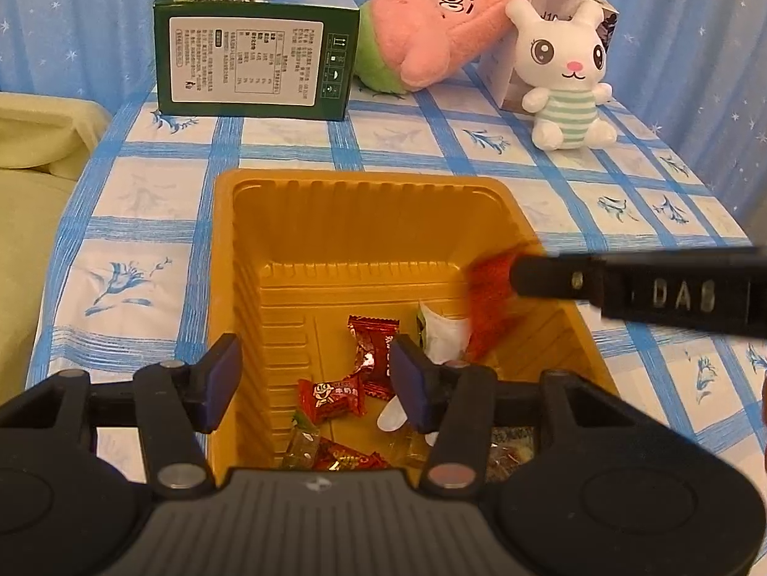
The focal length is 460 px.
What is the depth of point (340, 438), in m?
0.246
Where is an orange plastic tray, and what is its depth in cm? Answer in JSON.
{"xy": [310, 249], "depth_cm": 33.6}
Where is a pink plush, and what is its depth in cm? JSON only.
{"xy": [416, 34], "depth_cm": 49.7}
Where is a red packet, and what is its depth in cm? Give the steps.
Pixel: (321, 400)
Edges: (298, 402), (363, 397)
Size in pixels = sqrt((363 - 298)**2 + (402 - 397)**2) = 65 px
Real size ~ 3.7 cm
Distance = focal length * real size / size in pixels = 460 * 3.7 / 65 = 26.2 cm
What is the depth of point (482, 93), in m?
0.609
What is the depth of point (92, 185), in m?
0.374
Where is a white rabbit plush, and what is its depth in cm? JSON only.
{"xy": [557, 56], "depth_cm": 45.1}
